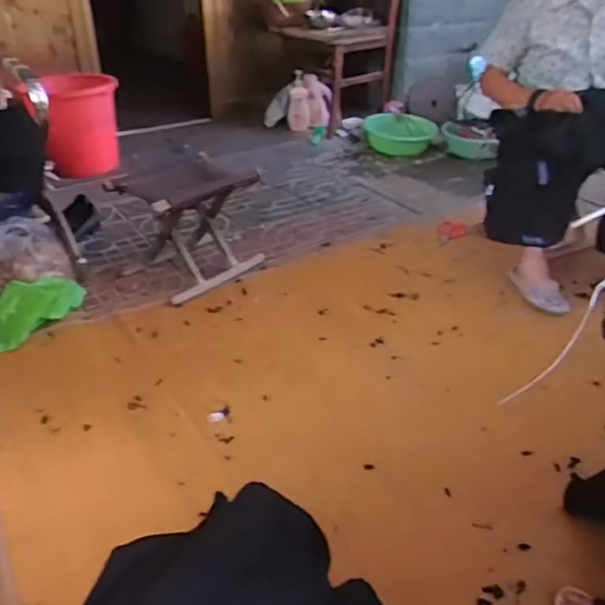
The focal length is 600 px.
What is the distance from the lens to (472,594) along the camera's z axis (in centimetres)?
96.2

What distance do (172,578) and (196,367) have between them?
0.970m

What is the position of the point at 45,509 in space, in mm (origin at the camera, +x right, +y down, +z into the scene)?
(-475, 382, 1108)

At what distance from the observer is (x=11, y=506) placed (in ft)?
3.651

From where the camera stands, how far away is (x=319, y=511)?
1.088 metres

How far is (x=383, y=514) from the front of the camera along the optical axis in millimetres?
1098

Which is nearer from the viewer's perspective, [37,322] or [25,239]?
[37,322]

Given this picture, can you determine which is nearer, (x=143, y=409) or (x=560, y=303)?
(x=143, y=409)

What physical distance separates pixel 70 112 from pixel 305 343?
1.516 meters

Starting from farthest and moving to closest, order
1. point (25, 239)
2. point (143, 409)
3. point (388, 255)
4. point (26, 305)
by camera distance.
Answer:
point (388, 255)
point (25, 239)
point (26, 305)
point (143, 409)

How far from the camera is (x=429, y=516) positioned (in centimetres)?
109.7

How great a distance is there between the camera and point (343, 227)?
7.007ft

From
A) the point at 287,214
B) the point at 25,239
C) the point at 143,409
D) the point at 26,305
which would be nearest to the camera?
the point at 143,409

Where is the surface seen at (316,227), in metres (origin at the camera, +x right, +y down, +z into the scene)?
(0.050, -0.271, 2.179)

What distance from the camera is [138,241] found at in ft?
6.733

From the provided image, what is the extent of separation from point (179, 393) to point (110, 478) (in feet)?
0.848

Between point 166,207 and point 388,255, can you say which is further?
point 388,255

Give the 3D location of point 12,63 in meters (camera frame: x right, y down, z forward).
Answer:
(-0.844, -0.698, 1.748)

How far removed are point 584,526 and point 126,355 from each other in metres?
1.062

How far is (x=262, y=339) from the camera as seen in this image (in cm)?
159.4

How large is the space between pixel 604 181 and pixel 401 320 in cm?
102.8

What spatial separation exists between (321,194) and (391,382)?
1.138 m

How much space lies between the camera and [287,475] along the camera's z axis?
1180 mm
